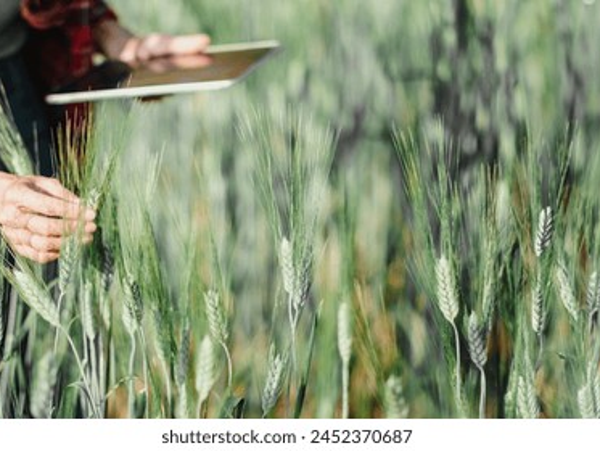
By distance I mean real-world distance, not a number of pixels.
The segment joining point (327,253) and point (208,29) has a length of 0.27 m.
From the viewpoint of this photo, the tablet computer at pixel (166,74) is 1.89 m away.
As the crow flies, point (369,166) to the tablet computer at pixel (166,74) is 0.23 m.
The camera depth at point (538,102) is 1.90 m.
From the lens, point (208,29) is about 1.94 m away.
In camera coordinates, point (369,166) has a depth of 1.90 m.
